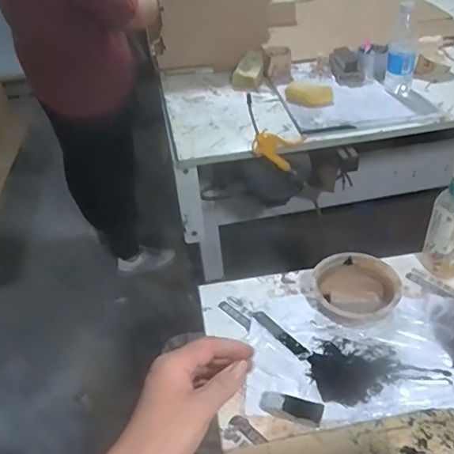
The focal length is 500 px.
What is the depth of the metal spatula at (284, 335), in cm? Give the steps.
Edge pixels: (253, 312), (308, 358)
Physical size ≈ 10.1 cm
Size in the image = √((308 - 253)² + (358 - 312)²) = 72 px
Distance = focal length · physical size / size in the image = 500 · 10.1 / 72 = 70.1 cm
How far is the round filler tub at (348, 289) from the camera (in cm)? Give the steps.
Edge pixels: (306, 295), (401, 295)
Physical size ≈ 14.1 cm
Size in the image = 401 - 306 = 95 px
Distance = focal length · physical size / size in the image = 500 · 14.1 / 95 = 74.2 cm
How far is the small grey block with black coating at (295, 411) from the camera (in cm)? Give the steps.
Edge pixels: (259, 400), (322, 417)
Physical size ≈ 7.8 cm
Size in the image = √((322 - 259)² + (417 - 400)²) = 65 px
Distance = focal length · physical size / size in the image = 500 · 7.8 / 65 = 60.0 cm
